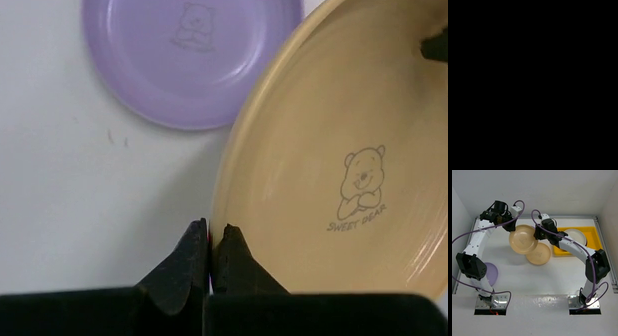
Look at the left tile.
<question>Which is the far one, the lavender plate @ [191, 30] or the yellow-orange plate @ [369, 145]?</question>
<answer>the lavender plate</answer>
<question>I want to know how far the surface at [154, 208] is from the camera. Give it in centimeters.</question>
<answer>Roughly 39.5 centimeters.</answer>
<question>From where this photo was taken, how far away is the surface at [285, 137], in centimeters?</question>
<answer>The camera is 16.2 centimeters from the surface at [285, 137].</answer>
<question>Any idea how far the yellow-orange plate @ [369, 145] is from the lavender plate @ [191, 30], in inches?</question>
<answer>It comes to 9.5 inches.</answer>
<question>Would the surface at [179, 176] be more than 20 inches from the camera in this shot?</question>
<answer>No</answer>
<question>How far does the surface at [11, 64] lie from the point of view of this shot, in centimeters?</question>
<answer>Around 39.0 centimeters.</answer>
